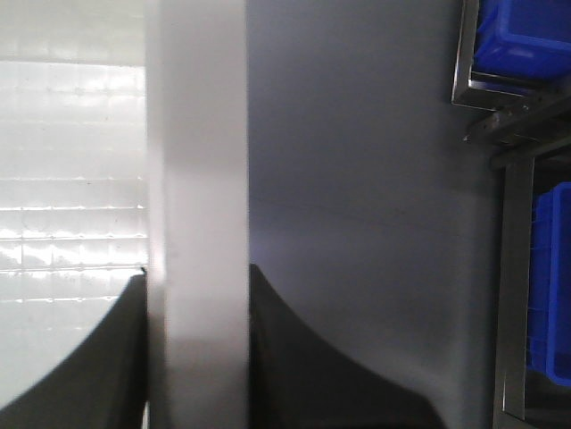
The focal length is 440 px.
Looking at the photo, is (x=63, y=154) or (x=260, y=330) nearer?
(x=260, y=330)

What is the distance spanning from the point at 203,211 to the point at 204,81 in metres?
0.026

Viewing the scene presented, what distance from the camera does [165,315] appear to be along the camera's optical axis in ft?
0.278

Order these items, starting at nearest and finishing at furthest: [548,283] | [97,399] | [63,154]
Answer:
[97,399]
[63,154]
[548,283]

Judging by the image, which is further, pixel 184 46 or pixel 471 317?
pixel 471 317

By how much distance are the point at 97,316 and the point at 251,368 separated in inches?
8.93

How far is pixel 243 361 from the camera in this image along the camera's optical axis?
0.276ft

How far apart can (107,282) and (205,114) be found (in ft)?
0.770

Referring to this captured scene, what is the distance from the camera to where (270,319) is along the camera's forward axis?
3.24 inches

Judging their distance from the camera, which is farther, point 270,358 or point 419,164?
point 419,164

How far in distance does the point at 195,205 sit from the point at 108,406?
3.8 centimetres

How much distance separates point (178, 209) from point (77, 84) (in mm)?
239

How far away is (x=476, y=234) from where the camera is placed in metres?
1.182

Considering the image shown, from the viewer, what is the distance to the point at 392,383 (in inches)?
2.63

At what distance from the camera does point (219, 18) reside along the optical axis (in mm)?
90

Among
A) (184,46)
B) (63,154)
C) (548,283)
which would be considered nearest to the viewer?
(184,46)

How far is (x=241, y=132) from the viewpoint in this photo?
9.2 centimetres

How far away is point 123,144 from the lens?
292 millimetres

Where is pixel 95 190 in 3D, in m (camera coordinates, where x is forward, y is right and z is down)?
(0.277, -0.118, -0.005)

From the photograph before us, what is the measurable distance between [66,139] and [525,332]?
3.652 feet

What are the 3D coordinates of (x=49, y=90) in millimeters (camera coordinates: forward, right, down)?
(278, -146, -67)

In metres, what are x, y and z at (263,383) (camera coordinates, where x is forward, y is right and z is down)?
(0.074, -0.004, 0.031)

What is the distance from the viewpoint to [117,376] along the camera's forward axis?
66 millimetres
